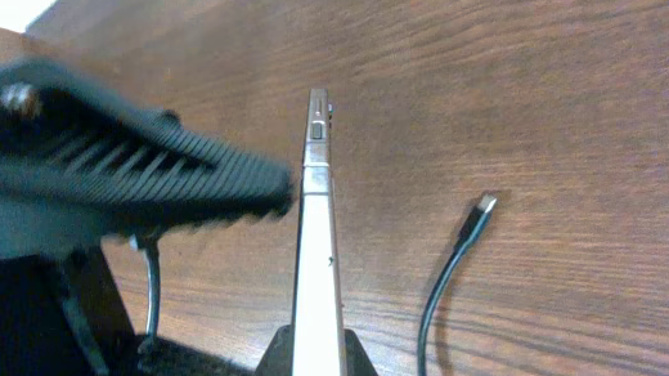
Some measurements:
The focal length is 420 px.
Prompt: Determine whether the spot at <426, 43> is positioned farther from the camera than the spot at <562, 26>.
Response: Yes.

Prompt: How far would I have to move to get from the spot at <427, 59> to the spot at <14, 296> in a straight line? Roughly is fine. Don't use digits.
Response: Twenty-two centimetres.

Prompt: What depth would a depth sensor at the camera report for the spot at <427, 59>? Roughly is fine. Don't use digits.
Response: Twenty-four centimetres.

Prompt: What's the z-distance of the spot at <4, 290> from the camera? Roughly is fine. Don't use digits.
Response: Eleven centimetres.

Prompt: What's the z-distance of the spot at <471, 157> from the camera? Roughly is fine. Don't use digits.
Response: Twenty-two centimetres.

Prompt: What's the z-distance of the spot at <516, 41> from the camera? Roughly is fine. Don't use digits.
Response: Twenty-one centimetres.

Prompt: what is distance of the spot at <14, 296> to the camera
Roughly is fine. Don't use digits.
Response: Eleven centimetres.

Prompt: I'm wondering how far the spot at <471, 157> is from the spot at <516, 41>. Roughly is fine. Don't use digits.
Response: Six centimetres.

